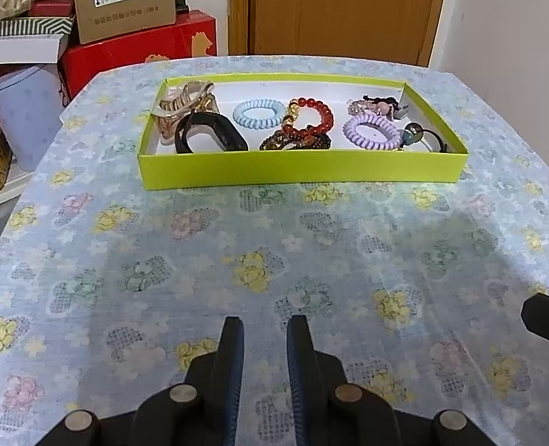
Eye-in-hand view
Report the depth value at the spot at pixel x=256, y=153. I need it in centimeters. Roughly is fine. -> 24 cm
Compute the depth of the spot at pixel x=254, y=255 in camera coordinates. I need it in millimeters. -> 219 mm
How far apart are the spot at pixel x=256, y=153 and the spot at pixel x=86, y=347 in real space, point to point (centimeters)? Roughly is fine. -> 17 cm
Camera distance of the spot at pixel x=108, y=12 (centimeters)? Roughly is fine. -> 62 cm
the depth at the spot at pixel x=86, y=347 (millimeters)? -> 164 mm
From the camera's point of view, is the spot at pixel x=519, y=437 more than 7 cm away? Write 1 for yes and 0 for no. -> 1
